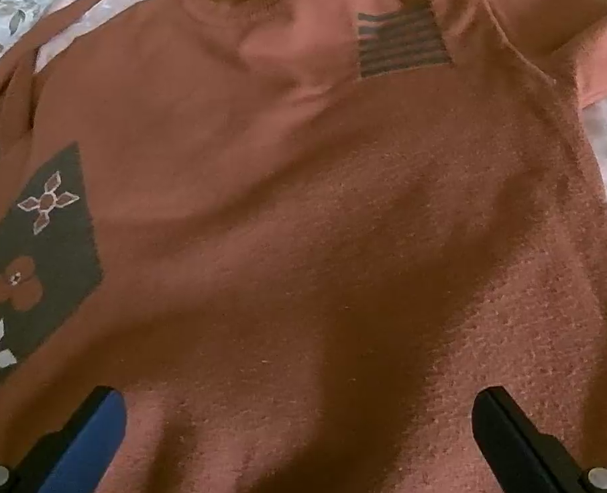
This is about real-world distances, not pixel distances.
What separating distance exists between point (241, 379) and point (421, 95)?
0.677 feet

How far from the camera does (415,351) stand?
0.16 meters

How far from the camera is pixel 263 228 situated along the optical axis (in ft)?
0.74

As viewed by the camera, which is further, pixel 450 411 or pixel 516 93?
pixel 516 93

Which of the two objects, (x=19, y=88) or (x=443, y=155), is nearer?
(x=443, y=155)

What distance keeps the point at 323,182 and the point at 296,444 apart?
144 mm

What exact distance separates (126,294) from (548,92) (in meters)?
0.29

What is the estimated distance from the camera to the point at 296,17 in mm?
321

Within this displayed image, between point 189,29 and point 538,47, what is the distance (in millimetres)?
307

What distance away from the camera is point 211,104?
293 mm

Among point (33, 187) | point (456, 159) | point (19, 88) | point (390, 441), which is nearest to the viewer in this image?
point (390, 441)

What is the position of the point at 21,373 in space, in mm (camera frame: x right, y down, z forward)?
(-176, 77, 204)

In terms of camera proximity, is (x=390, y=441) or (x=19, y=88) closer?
(x=390, y=441)

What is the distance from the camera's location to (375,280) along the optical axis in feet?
0.62

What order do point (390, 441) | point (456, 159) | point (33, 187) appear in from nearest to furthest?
point (390, 441) → point (456, 159) → point (33, 187)

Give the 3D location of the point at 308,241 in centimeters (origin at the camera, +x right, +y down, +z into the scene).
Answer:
(0.2, -0.2, 21.4)

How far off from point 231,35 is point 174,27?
7.6 cm

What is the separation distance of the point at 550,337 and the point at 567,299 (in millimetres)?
21

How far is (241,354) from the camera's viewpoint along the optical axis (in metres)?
0.18

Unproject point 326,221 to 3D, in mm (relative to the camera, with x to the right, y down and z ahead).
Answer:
(12, -14, 219)

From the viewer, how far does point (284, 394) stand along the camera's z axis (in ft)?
0.55

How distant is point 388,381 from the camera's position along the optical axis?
0.503 feet

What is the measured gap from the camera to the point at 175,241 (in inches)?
9.29
